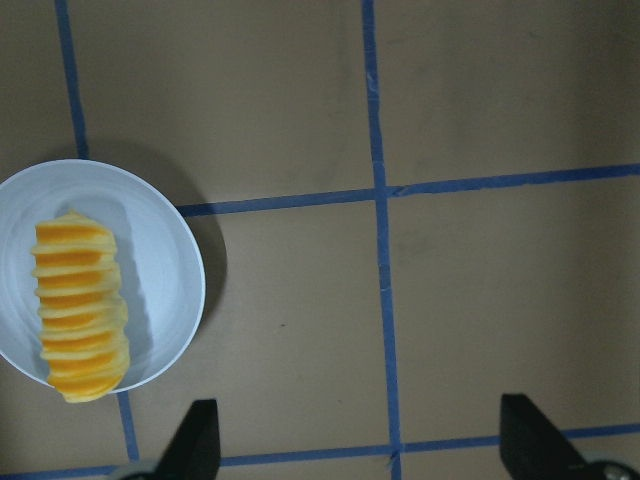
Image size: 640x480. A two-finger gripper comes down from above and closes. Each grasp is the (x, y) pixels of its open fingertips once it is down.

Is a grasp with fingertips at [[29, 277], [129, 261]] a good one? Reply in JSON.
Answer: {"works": true}

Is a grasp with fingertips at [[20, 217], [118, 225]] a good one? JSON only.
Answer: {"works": false, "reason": "off_balance"}

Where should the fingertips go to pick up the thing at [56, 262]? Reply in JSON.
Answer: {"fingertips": [[31, 285], [130, 280]]}

